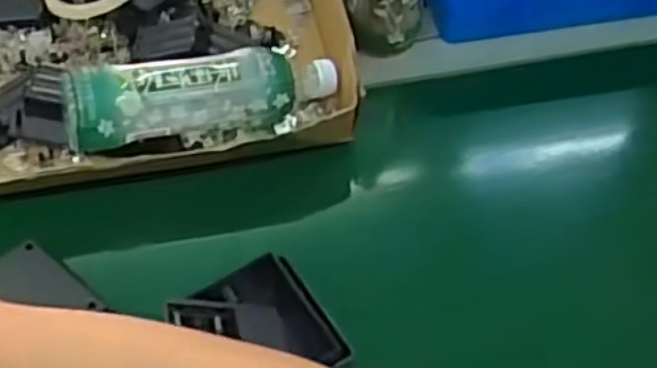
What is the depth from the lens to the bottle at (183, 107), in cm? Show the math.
Edges: (64, 114), (338, 80)
Real size across the view ≈ 22.0 cm
Size in the image = sqrt((338 - 64)^2 + (114 - 80)^2) = 276 px
Focal length ≈ 800 px
Depth = focal length * real size / size in the image = 800 * 22.0 / 276 = 63.8 cm
